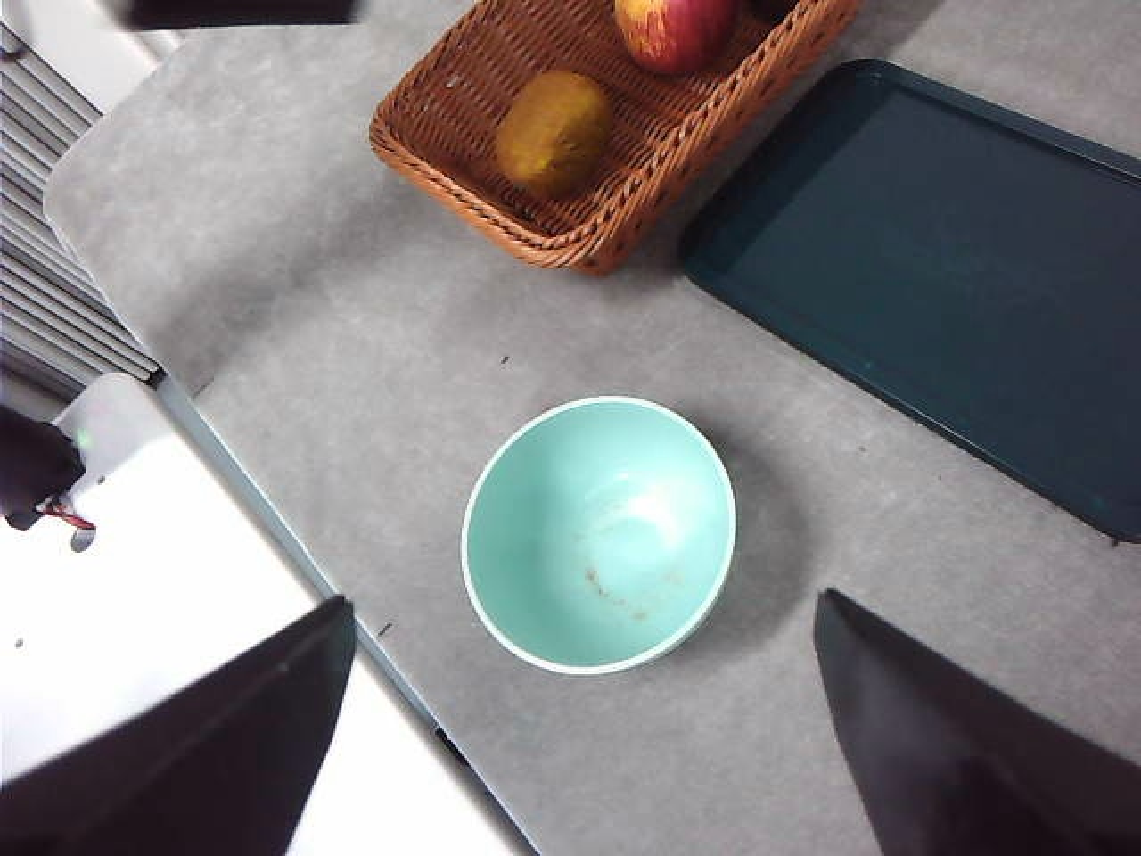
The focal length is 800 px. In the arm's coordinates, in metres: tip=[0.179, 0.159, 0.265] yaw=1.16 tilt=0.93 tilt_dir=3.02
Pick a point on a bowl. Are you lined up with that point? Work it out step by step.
Bowl: at (599, 521)
Spot straight below the gripper: (789, 778)
Gap right in the picture ~ -0.076 m
Gap up in the picture ~ 0.115 m
Picture right, in the arm's axes = (cos(yaw), sin(yaw)) = (cos(1.16), sin(1.16)) = (0.399, 0.917)
Picture up, in the arm's axes = (-sin(yaw), cos(yaw)) = (-0.917, 0.399)
Move = gap right * picture right + gap up * picture up = -0.076 * (0.399, 0.917) + 0.115 * (-0.917, 0.399) = (-0.136, -0.024) m
New position = tip + move = (0.179, 0.159) + (-0.136, -0.024) = (0.043, 0.135) m
Length of the move = sqrt((-0.136)**2 + (-0.024)**2) = 0.138 m
Lined up (within 0.02 m)? 0.138 >= 0.02, so no
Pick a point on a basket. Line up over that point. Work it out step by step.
Basket: at (434, 125)
Spot straight below the gripper: (789, 778)
Gap right in the picture ~ -0.168 m
Gap up in the picture ~ 0.372 m
Picture right, in the arm's axes = (cos(yaw), sin(yaw)) = (cos(1.16), sin(1.16)) = (0.399, 0.917)
Picture up, in the arm's axes = (-sin(yaw), cos(yaw)) = (-0.917, 0.399)
Move = gap right * picture right + gap up * picture up = -0.168 * (0.399, 0.917) + 0.372 * (-0.917, 0.399) = (-0.408, -0.006) m
New position = tip + move = (0.179, 0.159) + (-0.408, -0.006) = (-0.229, 0.153) m
Length of the move = sqrt((-0.408)**2 + (-0.006)**2) = 0.408 m
Lined up before the move (within 0.02 m)? 0.408 >= 0.02, so no
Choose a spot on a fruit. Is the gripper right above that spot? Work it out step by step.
Fruit: at (553, 134)
Spot straight below the gripper: (789, 778)
Gap right in the picture ~ -0.082 m
Gap up in the picture ~ 0.319 m
Picture right, in the arm's axes = (cos(yaw), sin(yaw)) = (cos(1.16), sin(1.16)) = (0.399, 0.917)
Picture up, in the arm's axes = (-sin(yaw), cos(yaw)) = (-0.917, 0.399)
Move = gap right * picture right + gap up * picture up = -0.082 * (0.399, 0.917) + 0.319 * (-0.917, 0.399) = (-0.325, 0.052) m
New position = tip + move = (0.179, 0.159) + (-0.325, 0.052) = (-0.146, 0.211) m
Length of the move = sqrt((-0.325)**2 + 0.052**2) = 0.329 m
Lined up (within 0.02 m)? 0.329 >= 0.02, so no
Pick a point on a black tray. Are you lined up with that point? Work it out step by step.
Black tray: at (936, 241)
Spot straight below the gripper: (789, 778)
Gap right in the picture ~ 0.100 m
Gap up in the picture ~ 0.240 m
Picture right, in the arm's axes = (cos(yaw), sin(yaw)) = (cos(1.16), sin(1.16)) = (0.399, 0.917)
Picture up, in the arm's axes = (-sin(yaw), cos(yaw)) = (-0.917, 0.399)
Move = gap right * picture right + gap up * picture up = 0.100 * (0.399, 0.917) + 0.240 * (-0.917, 0.399) = (-0.180, 0.187) m
New position = tip + move = (0.179, 0.159) + (-0.180, 0.187) = (-0.001, 0.346) m
Length of the move = sqrt((-0.180)**2 + 0.187**2) = 0.260 m
Lined up (within 0.02 m)? 0.260 >= 0.02, so no
